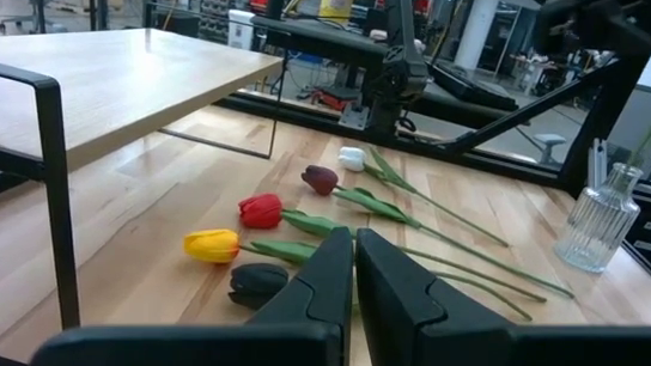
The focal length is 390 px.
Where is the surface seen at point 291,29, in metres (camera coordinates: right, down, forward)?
(-0.094, -0.423, 1.056)

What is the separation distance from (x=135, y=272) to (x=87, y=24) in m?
3.87

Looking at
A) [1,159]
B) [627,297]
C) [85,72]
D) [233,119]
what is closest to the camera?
[1,159]

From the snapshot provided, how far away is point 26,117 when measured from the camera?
0.19 metres

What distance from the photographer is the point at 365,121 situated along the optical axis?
31.06 inches

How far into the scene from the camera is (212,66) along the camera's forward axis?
399 millimetres

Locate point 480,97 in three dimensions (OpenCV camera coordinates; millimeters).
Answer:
(387, -215, 970)

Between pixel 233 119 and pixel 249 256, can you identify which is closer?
pixel 249 256

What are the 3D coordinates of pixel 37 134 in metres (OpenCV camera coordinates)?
(-0.138, -0.023, 0.181)

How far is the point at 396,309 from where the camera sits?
68 mm

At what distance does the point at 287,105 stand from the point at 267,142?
180 millimetres

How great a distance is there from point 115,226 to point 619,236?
565 mm

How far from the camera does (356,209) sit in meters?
0.51

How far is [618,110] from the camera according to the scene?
70.2 cm

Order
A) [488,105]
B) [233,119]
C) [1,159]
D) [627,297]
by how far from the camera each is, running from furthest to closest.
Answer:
1. [488,105]
2. [233,119]
3. [627,297]
4. [1,159]

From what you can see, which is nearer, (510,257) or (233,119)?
(510,257)

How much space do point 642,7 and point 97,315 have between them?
58.8cm

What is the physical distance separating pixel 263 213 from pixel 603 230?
1.330 feet

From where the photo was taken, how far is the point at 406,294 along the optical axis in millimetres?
68

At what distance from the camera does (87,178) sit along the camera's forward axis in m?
0.43

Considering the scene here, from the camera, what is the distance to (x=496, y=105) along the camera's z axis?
3.190 ft

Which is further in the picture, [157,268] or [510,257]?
[510,257]

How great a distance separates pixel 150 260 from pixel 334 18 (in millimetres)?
1230
